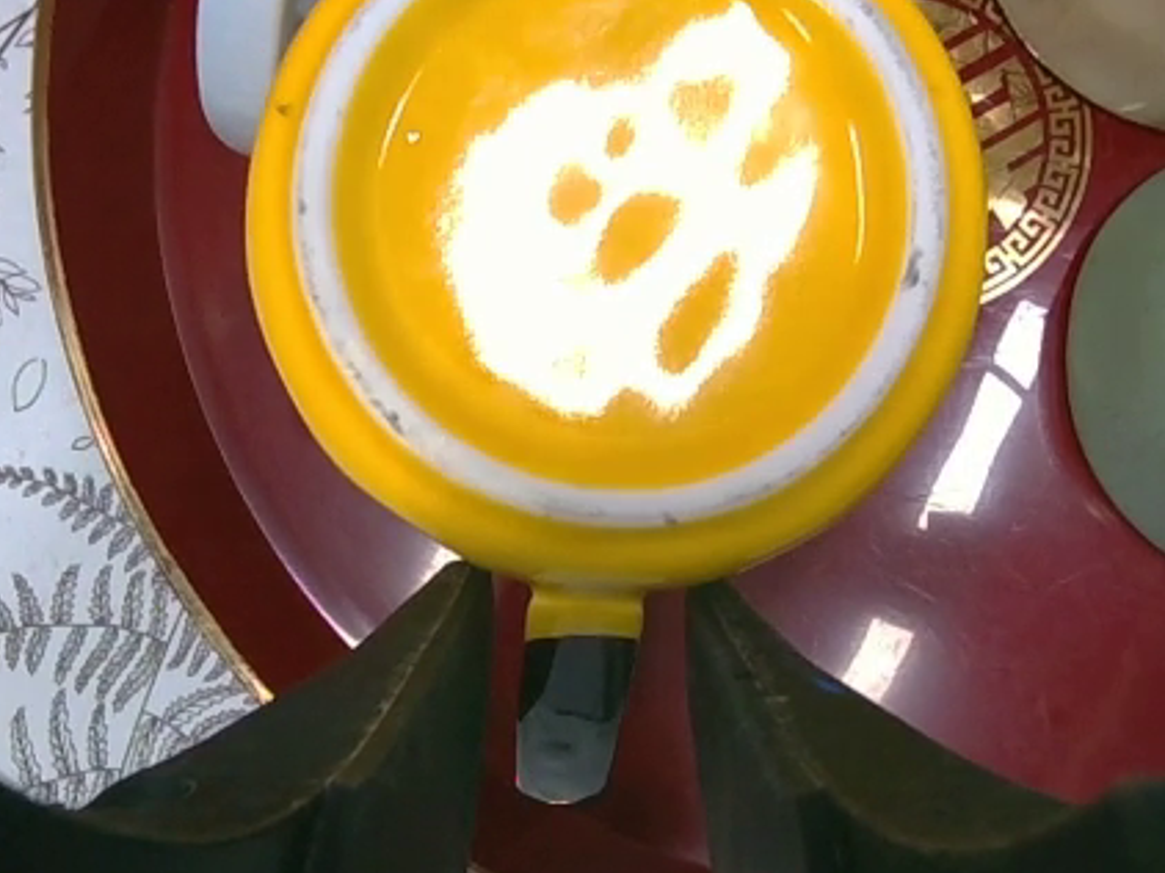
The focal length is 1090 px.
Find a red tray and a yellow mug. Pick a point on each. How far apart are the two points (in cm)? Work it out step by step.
Red tray: pixel (984, 595), depth ~ 19.8 cm
Yellow mug: pixel (622, 189), depth ~ 11.4 cm
Difference across the image ~ 8.7 cm
Depth difference = 19.8 - 11.4 = 8.4 cm
Distance = sqrt(difference across the image**2 + depth difference**2) = sqrt(8.7**2 + 8.4**2) = 12.1 cm
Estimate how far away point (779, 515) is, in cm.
11.2
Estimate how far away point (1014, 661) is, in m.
0.20
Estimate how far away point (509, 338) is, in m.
0.11
